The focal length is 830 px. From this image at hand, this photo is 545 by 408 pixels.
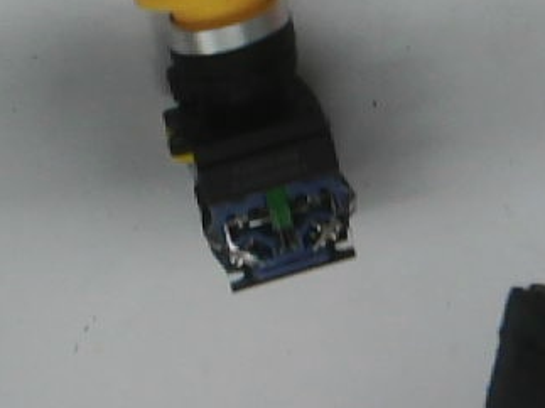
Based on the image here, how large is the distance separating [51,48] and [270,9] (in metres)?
0.06

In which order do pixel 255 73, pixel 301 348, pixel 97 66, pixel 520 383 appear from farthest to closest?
1. pixel 301 348
2. pixel 97 66
3. pixel 255 73
4. pixel 520 383

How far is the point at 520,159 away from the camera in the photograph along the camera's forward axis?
23.5 centimetres

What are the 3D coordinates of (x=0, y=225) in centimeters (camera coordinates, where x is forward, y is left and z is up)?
(21.5, 7.1, -0.5)

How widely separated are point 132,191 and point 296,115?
0.05 m

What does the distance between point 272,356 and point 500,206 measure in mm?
78

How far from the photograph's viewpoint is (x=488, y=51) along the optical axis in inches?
8.72

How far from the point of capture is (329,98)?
219 mm

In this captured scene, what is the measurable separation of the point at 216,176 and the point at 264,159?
0.01m

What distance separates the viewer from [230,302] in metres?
0.24

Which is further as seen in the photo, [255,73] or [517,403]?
[255,73]

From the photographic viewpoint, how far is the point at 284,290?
0.24 metres

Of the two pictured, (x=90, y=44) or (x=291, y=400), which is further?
(x=291, y=400)

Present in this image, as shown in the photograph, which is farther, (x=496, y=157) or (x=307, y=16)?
(x=496, y=157)

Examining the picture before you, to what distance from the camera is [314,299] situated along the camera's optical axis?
241 mm

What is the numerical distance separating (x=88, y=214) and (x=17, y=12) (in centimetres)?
5.6

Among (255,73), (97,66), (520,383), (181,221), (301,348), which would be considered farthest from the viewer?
(301,348)

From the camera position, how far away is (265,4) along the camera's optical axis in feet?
0.59

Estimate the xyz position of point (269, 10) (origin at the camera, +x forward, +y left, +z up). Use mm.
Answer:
(179, 1, 42)

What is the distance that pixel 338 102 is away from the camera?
22.0 cm

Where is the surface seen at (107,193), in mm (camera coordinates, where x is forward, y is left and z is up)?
(217, 44, 3)

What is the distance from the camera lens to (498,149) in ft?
0.76

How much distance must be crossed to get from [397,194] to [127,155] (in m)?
0.08
